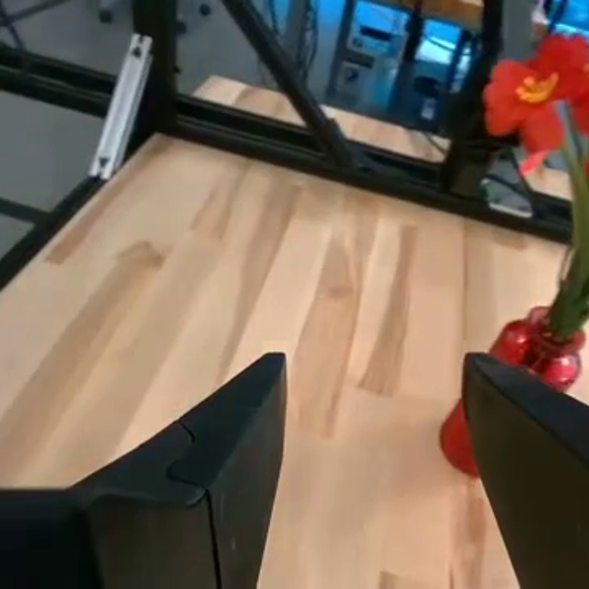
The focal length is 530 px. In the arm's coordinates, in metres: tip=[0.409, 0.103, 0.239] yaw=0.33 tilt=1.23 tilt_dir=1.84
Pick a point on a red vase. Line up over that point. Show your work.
Red vase: at (516, 346)
Spot straight below the gripper: below the image
Gap right in the image ≈ 0.121 m
Gap up in the image ≈ 0.146 m
Image right, in the arm's axes = (cos(yaw), sin(yaw)) = (cos(0.33), sin(0.33)) = (0.946, 0.324)
Image up, in the arm's axes = (-sin(yaw), cos(yaw)) = (-0.324, 0.946)
Move = gap right × image right + gap up × image up = 0.121 × (0.946, 0.324) + 0.146 × (-0.324, 0.946) = (0.067, 0.177) m
Target = tip + move = (0.409, 0.103) + (0.067, 0.177) = (0.476, 0.280) m
Distance to move = √(0.067² + 0.177²) = 0.189 m
Already lined up (within 0.02 m)? 0.189 ≥ 0.02, so no
